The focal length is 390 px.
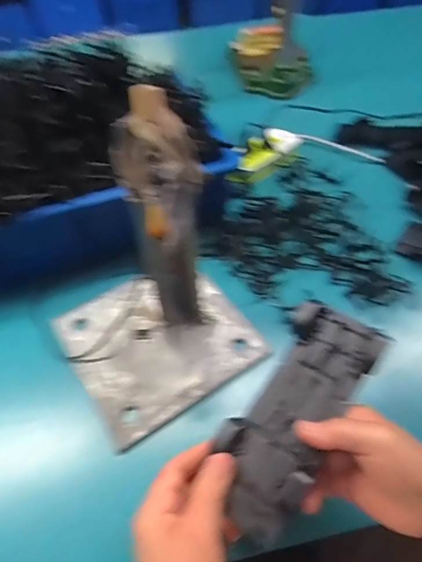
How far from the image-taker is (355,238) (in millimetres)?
554

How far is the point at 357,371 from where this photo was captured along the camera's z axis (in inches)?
12.93

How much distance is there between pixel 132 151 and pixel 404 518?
1.116ft

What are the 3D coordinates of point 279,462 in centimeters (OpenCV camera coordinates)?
(5.4, 14.2, 30.8)

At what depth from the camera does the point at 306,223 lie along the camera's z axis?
579mm

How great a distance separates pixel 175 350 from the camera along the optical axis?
45.6cm

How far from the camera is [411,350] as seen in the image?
1.610ft

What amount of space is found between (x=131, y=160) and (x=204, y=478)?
253mm

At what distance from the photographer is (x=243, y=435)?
32.9 cm

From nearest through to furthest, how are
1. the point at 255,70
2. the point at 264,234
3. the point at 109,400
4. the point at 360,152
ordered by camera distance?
the point at 109,400 → the point at 264,234 → the point at 360,152 → the point at 255,70

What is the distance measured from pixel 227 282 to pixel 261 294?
0.159 ft

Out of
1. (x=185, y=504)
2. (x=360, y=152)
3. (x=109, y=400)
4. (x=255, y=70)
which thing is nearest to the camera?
(x=185, y=504)

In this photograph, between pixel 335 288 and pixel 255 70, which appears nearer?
pixel 335 288

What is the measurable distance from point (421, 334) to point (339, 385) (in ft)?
0.687

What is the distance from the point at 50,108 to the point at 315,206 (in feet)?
1.276

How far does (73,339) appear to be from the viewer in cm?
48.4

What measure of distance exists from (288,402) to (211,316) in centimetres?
17.8

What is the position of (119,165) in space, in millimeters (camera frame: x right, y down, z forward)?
(-74, -93, 318)

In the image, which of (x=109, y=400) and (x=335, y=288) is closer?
(x=109, y=400)

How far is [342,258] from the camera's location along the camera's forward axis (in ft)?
1.758

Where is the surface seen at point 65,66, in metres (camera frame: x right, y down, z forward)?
(-0.186, -0.274, 0.503)

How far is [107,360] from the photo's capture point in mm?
454

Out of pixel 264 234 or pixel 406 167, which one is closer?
pixel 264 234
